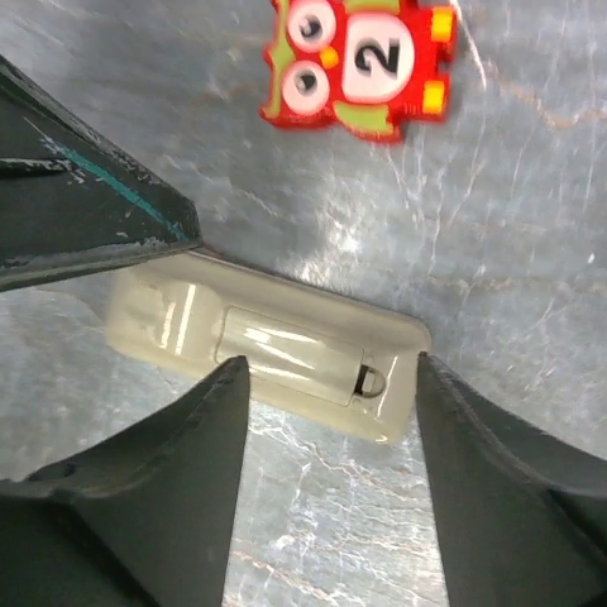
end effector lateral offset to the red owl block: right 0.9 cm
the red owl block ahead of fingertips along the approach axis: 11.3 cm
